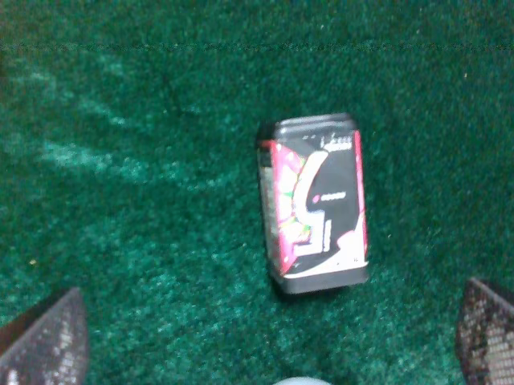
The picture puts the box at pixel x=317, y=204 at a depth of 216 millimetres.
To line up with the box, the gripper must shift right.
